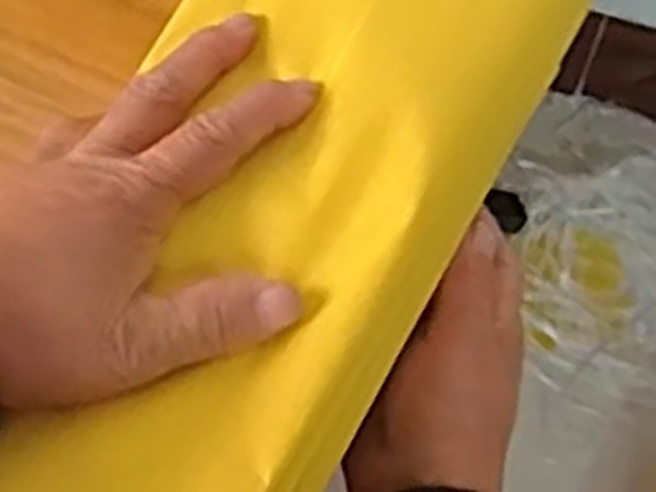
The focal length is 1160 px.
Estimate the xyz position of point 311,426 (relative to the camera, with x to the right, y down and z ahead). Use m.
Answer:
(-0.005, 0.054, 0.343)

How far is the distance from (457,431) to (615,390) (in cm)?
57.2

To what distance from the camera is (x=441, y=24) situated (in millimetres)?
389

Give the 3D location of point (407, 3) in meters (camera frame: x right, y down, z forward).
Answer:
(0.026, -0.082, 0.394)

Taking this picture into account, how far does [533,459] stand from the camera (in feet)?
2.972

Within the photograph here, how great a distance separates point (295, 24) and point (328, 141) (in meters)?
0.052

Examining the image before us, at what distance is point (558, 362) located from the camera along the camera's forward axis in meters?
0.947

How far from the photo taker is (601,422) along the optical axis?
3.049 feet

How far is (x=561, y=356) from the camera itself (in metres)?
0.955

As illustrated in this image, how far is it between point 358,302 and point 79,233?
3.39 inches

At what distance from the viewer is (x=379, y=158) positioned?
0.371 m

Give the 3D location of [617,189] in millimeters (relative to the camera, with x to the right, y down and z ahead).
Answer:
(241, -47, 995)

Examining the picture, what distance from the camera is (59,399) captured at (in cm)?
32.7

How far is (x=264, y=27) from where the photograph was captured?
0.405 meters

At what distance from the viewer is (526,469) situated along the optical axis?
0.903 metres
